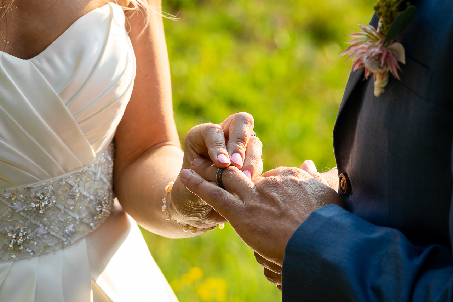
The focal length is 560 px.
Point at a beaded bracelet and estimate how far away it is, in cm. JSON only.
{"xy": [184, 226], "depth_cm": 66.1}
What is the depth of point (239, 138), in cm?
58.6
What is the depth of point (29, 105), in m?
0.559
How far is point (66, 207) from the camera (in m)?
0.606
